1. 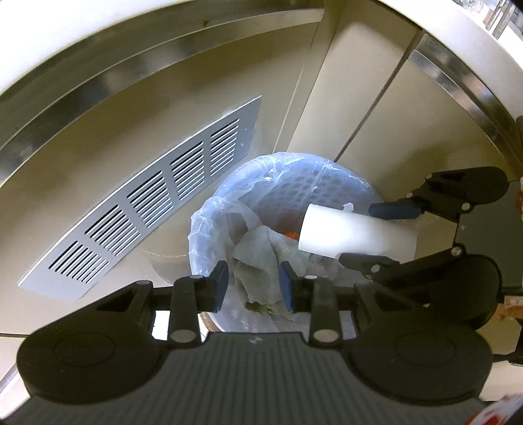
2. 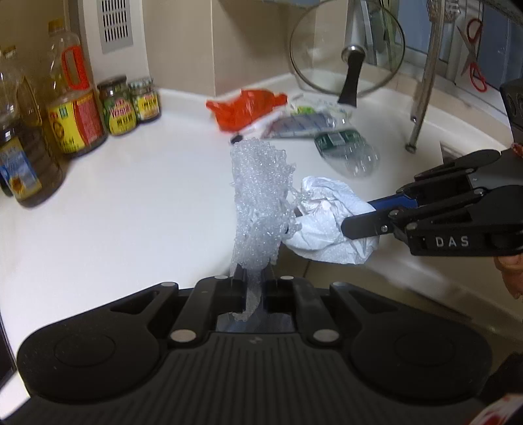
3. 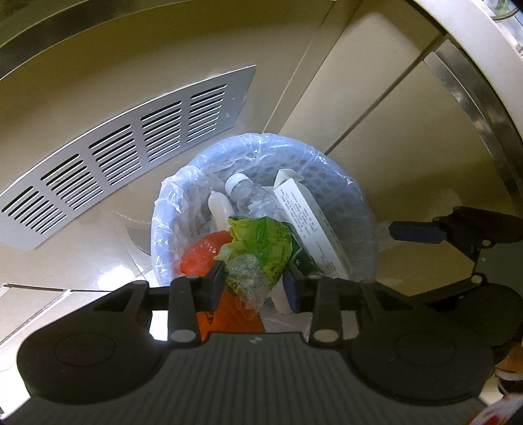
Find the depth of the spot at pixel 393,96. Looks like 18.0 centimetres.
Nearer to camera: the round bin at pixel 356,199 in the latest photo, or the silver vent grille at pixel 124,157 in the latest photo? Pretty sure it's the silver vent grille.
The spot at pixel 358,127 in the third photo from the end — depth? Around 27.3 centimetres.
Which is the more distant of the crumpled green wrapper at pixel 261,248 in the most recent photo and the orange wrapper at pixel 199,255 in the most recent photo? The orange wrapper, by depth.
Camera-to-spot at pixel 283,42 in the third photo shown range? Roughly 15.1 centimetres.
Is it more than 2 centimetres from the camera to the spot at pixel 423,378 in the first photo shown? Yes
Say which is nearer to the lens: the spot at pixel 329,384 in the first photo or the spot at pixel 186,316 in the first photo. The spot at pixel 329,384 in the first photo is the nearer one.
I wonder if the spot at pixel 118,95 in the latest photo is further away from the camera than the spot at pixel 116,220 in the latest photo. No
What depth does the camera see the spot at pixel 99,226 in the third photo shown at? Roughly 20.9 centimetres from the viewpoint.
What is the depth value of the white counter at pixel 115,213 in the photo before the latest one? Depth: 28.9 centimetres.
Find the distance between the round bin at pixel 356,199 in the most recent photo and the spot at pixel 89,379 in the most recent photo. I get 29.1 centimetres.
